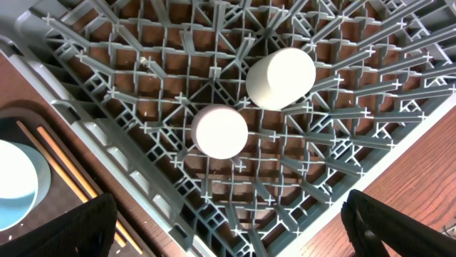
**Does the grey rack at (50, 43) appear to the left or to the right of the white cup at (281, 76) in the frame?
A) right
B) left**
B

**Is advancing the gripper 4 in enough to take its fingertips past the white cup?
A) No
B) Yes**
A

